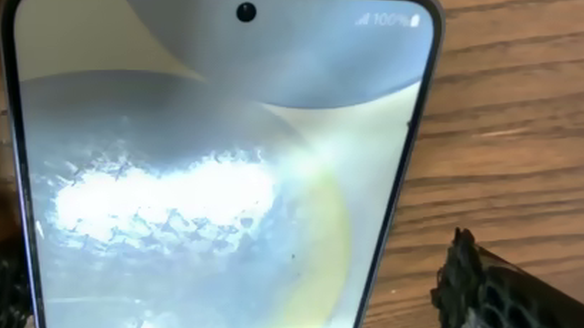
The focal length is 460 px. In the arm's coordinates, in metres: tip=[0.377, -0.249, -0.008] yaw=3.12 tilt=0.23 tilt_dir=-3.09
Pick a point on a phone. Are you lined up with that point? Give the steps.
Phone: at (218, 156)
Spot straight below the gripper: (233, 248)
Gap right in the picture ≈ -0.003 m
Gap up in the picture ≈ 0.023 m
Picture right, in the arm's axes = (cos(yaw), sin(yaw)) = (cos(3.12), sin(3.12)) = (-1.000, 0.022)
Picture up, in the arm's axes = (-sin(yaw), cos(yaw)) = (-0.022, -1.000)
Move = gap right × picture right + gap up × picture up = -0.003 × (-1.000, 0.022) + 0.023 × (-0.022, -1.000) = (0.002, -0.023) m
Goal = tip + move = (0.377, -0.249) + (0.002, -0.023) = (0.379, -0.272) m
Length of the move = √(0.002² + (-0.023)²) = 0.023 m
Lined up (within 0.02 m)? 0.023 ≥ 0.02, so no
